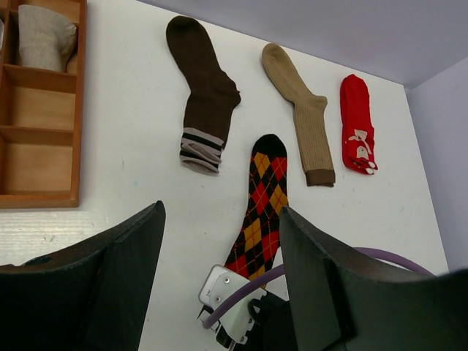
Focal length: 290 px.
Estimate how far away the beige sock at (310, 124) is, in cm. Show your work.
Real size ~ 30.4 cm
Edges: (282, 49), (333, 185)
Size in the image = sqrt((333 - 282)**2 + (185 - 49)**2) = 145 px
Distance = focal length * real size / size in the image = 290 * 30.4 / 145 = 60.8 cm
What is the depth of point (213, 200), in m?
0.470
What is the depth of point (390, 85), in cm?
78.1
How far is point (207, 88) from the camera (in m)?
0.510
